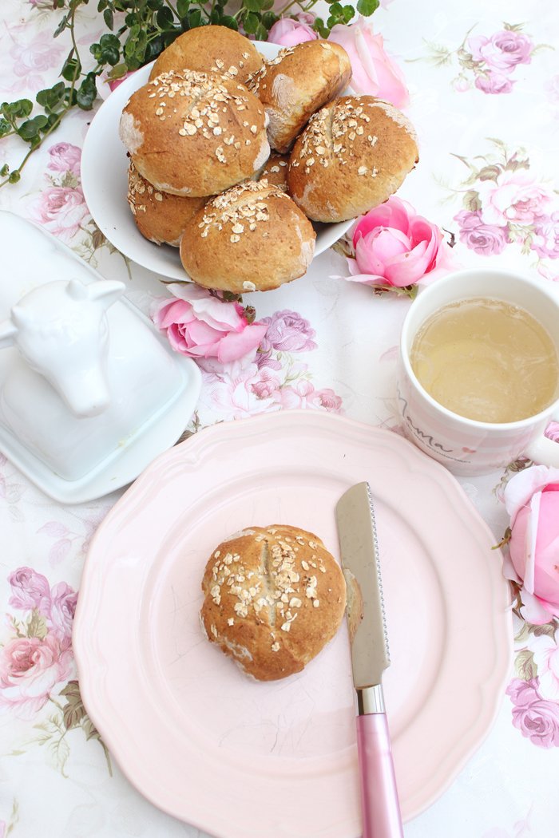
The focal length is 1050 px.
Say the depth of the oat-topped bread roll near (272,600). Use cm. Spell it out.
sixty centimetres
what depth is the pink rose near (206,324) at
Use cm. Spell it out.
sixty-six centimetres
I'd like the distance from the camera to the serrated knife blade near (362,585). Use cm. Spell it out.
sixty-two centimetres
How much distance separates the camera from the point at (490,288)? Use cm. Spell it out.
sixty-one centimetres
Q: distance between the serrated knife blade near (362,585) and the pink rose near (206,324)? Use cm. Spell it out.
nineteen centimetres
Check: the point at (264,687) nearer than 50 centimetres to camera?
no
